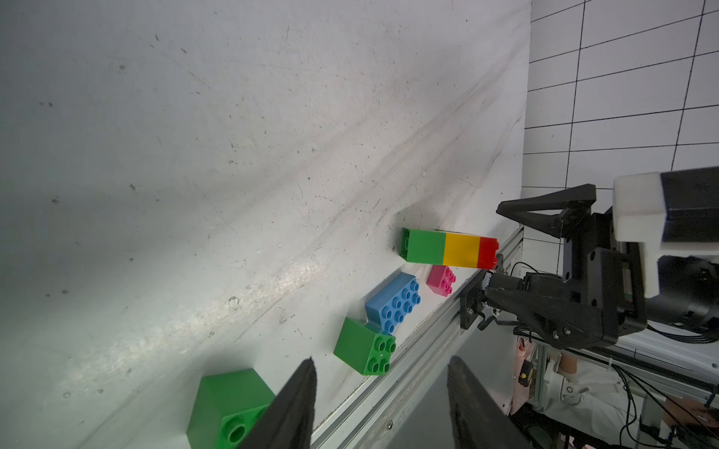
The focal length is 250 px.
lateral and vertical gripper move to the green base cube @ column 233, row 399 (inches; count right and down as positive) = [-3.1, 2.2]
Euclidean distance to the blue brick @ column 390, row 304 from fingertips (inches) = 6.3
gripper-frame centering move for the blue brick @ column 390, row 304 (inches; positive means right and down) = [0.8, 3.6]
